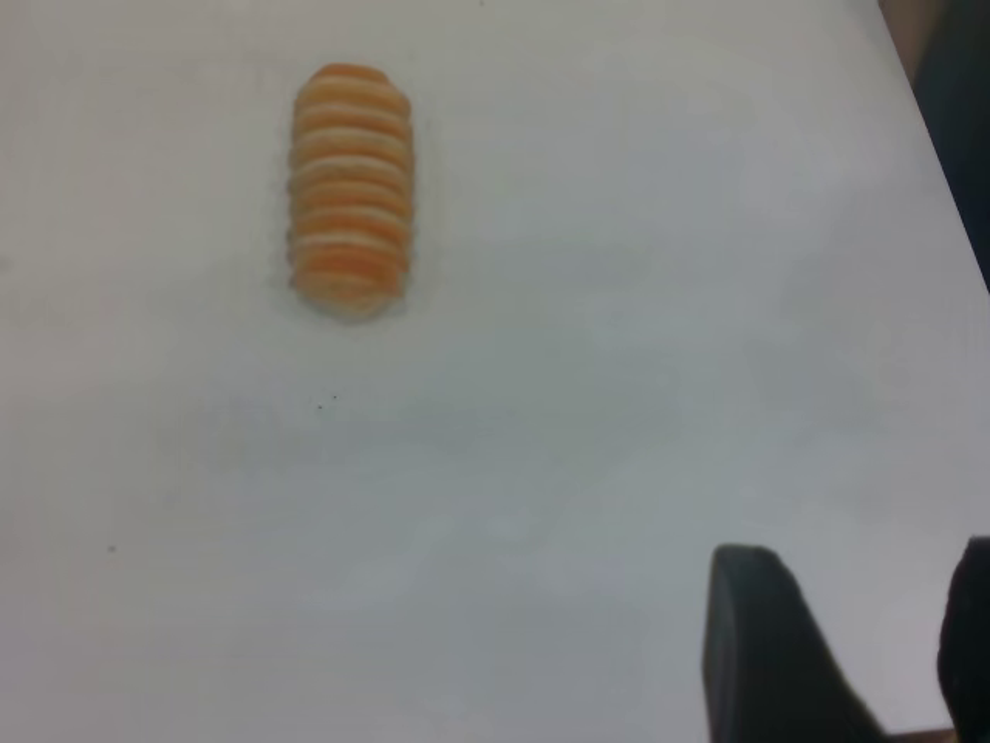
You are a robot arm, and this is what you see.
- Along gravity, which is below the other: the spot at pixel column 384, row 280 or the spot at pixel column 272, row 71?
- It's the spot at pixel column 272, row 71.
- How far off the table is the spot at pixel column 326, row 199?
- It's 4.3 centimeters up.
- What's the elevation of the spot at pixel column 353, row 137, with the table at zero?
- It's 4.2 centimeters up.
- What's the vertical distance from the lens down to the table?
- It's 42.0 centimeters up.
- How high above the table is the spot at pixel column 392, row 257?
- Its height is 3.4 centimeters.
